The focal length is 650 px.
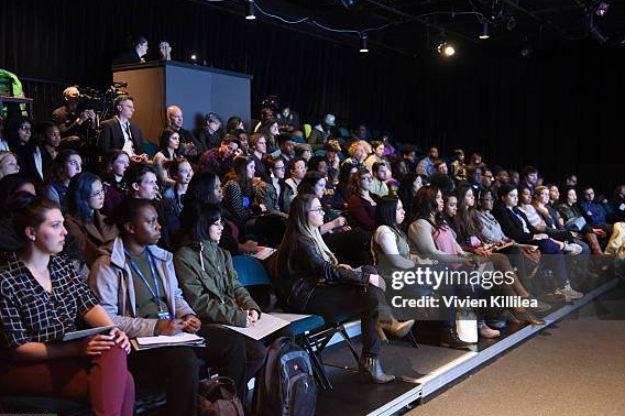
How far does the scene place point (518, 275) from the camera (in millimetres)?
5598

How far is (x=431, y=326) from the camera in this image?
486 centimetres

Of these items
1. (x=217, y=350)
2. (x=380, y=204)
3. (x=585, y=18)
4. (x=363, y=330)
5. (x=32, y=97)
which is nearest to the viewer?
(x=217, y=350)

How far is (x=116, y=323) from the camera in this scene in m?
2.65

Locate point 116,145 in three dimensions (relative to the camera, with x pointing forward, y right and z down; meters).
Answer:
(5.75, -1.74, -0.55)

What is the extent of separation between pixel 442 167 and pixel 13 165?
670 cm

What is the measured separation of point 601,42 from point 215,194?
27.5 ft

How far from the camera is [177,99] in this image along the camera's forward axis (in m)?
7.33

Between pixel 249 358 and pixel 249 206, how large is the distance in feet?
8.99

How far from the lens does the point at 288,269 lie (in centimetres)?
380

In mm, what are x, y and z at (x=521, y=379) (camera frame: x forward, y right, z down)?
(4091, 1324, 1086)

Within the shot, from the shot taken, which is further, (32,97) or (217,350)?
(32,97)

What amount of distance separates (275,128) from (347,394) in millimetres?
4881

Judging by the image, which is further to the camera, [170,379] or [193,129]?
[193,129]

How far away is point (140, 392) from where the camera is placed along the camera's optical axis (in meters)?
2.67

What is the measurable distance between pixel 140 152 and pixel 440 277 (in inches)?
119

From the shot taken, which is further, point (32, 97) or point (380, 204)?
point (32, 97)

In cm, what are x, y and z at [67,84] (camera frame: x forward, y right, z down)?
(764, -288, -145)

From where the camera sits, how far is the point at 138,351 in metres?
2.64

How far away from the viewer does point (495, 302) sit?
17.0 ft

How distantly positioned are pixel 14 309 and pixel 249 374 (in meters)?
1.11

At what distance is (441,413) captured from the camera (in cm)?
350

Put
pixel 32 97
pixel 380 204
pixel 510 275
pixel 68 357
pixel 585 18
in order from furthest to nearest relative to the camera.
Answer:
pixel 585 18 > pixel 32 97 > pixel 510 275 > pixel 380 204 > pixel 68 357
